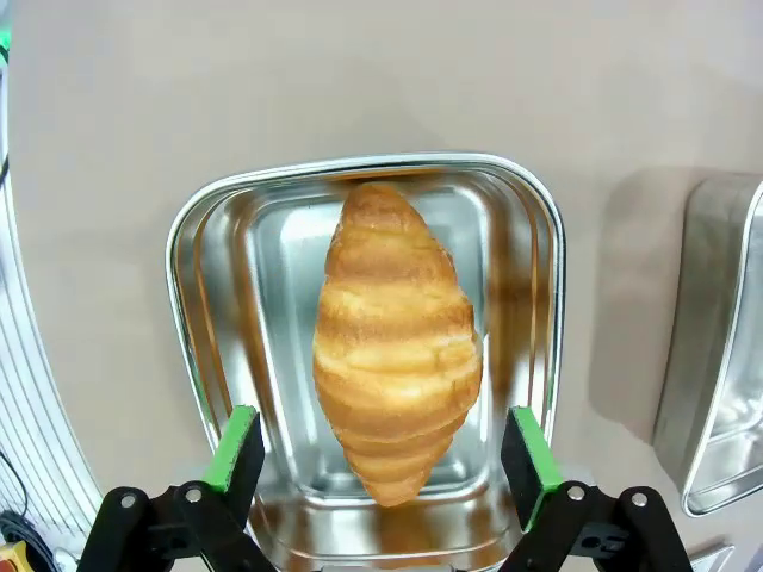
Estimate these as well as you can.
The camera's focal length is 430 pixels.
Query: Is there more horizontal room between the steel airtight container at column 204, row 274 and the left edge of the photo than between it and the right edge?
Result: no
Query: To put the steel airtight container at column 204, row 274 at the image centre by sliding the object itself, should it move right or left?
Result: right
